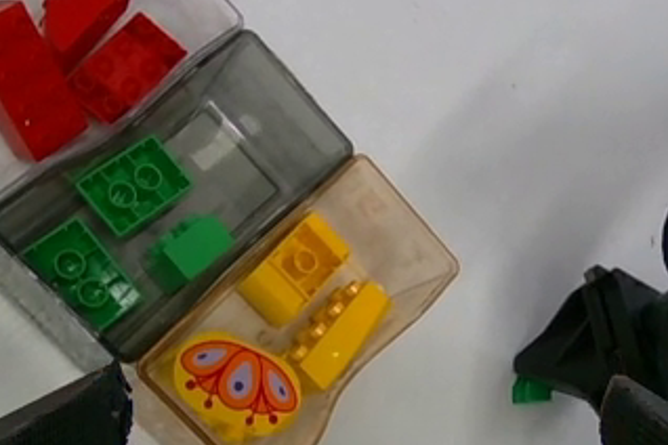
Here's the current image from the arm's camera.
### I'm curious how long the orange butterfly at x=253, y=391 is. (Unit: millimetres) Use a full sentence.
Tip to tip, the orange butterfly at x=253, y=391 measures about 60 millimetres.

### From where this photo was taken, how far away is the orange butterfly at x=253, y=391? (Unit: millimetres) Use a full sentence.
In camera coordinates, the orange butterfly at x=253, y=391 has a depth of 383 millimetres.

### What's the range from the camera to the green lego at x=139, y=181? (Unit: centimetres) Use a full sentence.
The green lego at x=139, y=181 is at a depth of 40 centimetres.

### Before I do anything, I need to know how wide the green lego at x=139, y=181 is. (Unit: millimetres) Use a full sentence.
A grasp on the green lego at x=139, y=181 requires a jaw opening of about 45 millimetres.

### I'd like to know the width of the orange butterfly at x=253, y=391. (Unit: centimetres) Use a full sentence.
The orange butterfly at x=253, y=391 is approximately 4 centimetres in width.

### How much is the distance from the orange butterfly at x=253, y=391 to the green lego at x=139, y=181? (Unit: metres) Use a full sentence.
The Euclidean distance from the orange butterfly at x=253, y=391 to the green lego at x=139, y=181 measures 0.12 metres.

